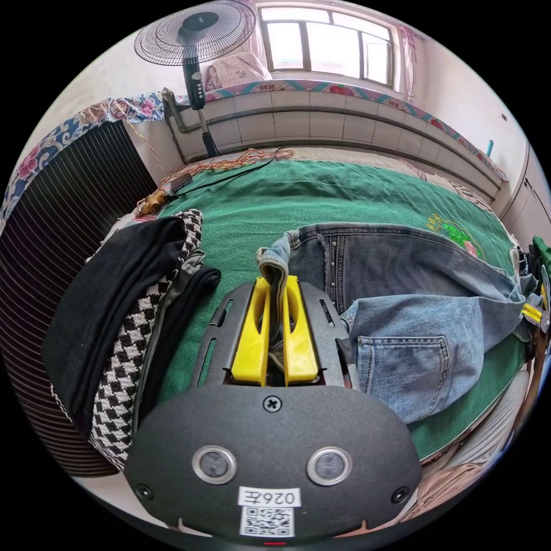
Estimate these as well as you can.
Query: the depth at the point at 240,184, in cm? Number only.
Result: 67.9
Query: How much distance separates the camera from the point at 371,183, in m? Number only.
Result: 0.636
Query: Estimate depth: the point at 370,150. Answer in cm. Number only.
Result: 134.1
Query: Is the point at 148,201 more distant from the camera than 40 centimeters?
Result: yes
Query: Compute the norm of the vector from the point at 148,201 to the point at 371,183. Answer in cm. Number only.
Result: 119.2
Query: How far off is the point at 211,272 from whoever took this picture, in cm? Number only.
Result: 42.7
